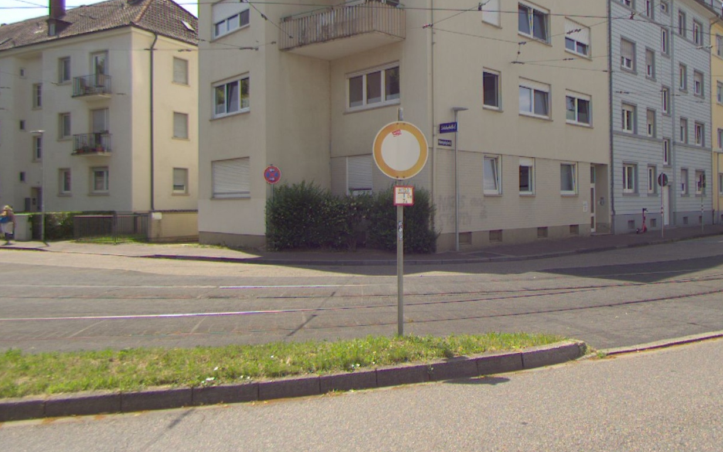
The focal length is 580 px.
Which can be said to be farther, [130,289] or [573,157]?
[573,157]

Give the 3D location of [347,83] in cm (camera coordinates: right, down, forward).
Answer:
(-50, -528, 2212)

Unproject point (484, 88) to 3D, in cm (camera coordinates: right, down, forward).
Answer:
(450, -483, 2057)

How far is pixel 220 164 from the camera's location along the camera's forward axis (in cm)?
2301

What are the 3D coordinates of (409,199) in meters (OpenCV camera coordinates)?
(1.54, -0.80, 18.18)

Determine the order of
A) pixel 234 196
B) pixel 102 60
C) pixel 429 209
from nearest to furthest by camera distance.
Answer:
pixel 429 209 → pixel 234 196 → pixel 102 60

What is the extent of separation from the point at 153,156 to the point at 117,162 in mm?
1728

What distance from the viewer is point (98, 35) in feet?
101

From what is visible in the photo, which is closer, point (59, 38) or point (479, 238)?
point (479, 238)

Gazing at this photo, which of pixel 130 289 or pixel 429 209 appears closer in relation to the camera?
pixel 130 289

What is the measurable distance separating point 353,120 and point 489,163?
17.2 ft

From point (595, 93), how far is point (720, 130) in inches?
737

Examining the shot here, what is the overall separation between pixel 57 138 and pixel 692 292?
32482 millimetres

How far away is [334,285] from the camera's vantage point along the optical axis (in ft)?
36.5

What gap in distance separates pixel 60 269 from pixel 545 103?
1808cm

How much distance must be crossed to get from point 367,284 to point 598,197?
19.2 metres

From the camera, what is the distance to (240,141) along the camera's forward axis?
70.8 ft

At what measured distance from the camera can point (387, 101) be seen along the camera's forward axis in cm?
1961

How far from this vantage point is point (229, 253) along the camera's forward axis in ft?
61.7

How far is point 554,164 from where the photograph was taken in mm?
23604

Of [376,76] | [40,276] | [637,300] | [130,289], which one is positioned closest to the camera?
[637,300]

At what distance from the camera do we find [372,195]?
1914 cm

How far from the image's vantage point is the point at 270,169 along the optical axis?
2064 centimetres
